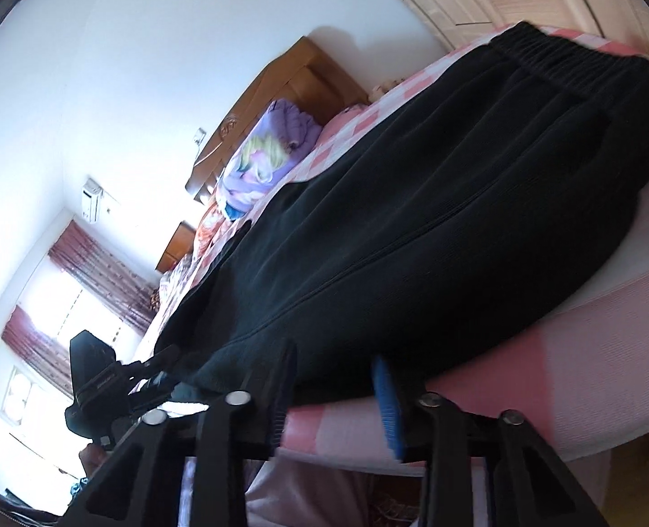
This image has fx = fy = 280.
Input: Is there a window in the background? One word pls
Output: Yes
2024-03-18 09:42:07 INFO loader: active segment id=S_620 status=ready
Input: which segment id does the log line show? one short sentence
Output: The active segment id is S_620.
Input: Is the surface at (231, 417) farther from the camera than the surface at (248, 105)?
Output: Nope.
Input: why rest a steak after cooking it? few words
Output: So it keeps its juices
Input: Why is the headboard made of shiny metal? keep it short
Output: It isn't, it's brown wood
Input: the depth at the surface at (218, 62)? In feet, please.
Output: 5.1 ft.
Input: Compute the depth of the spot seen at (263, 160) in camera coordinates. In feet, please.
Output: 4.4 ft.
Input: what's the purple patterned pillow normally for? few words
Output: Resting your head on
